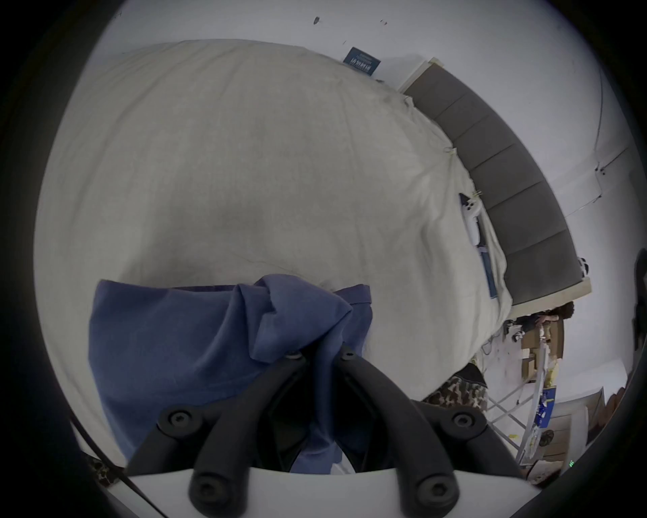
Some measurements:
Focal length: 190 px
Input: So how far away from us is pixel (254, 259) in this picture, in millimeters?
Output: roughly 166 mm
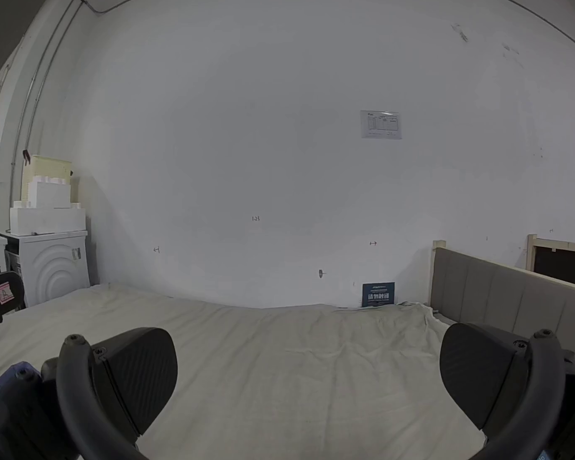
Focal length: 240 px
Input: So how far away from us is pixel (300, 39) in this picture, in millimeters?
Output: roughly 1134 mm
